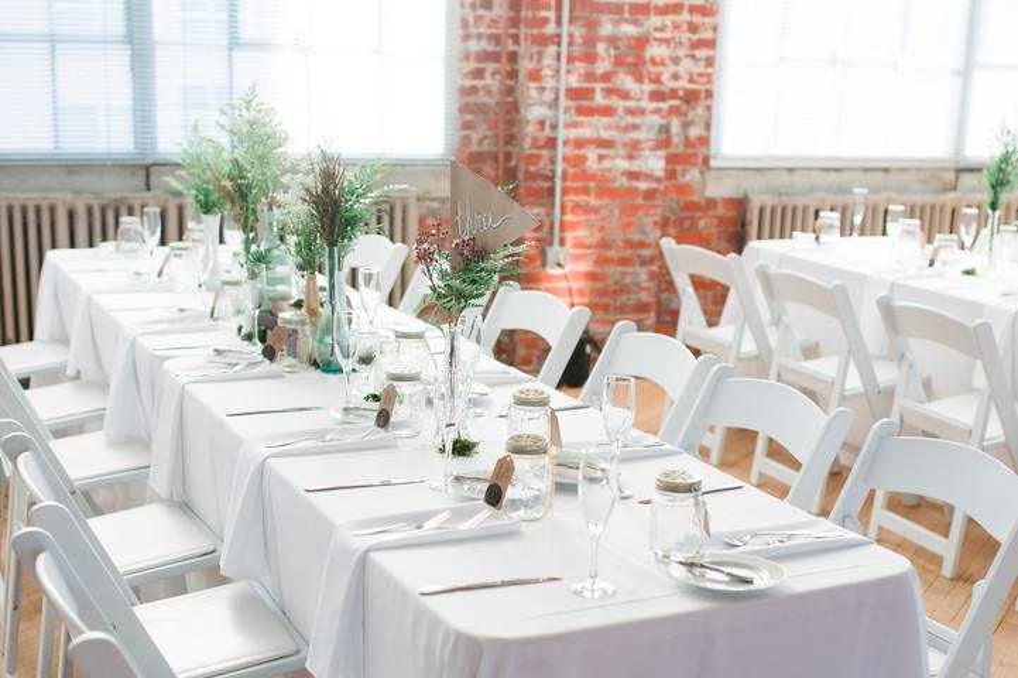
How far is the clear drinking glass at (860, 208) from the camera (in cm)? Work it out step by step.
Endpoints: (858, 186), (857, 236)
Actual size: about 22.1 cm
Size in the image = sqrt((858 - 857)^2 + (236 - 186)^2) = 50 px
Focal length: about 1280 px
Depth = focal length * actual size / size in the image = 1280 * 22.1 / 50 = 565.8 cm
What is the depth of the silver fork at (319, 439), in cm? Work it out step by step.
Endpoints: (265, 444), (374, 431)
Actual size: about 23.4 cm
Size in the image = sqrt((374 - 265)^2 + (444 - 431)^2) = 110 px
Depth = focal length * actual size / size in the image = 1280 * 23.4 / 110 = 272.3 cm
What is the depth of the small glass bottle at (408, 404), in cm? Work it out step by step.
Endpoints: (399, 363), (406, 436)
Actual size: about 16.3 cm
Size in the image = sqrt((406 - 399)^2 + (436 - 363)^2) = 73 px
Depth = focal length * actual size / size in the image = 1280 * 16.3 / 73 = 285.8 cm
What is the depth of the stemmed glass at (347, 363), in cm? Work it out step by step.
Endpoints: (343, 308), (348, 408)
Actual size: about 24.0 cm
Size in the image = sqrt((348 - 343)^2 + (408 - 308)^2) = 100 px
Depth = focal length * actual size / size in the image = 1280 * 24.0 / 100 = 307.2 cm
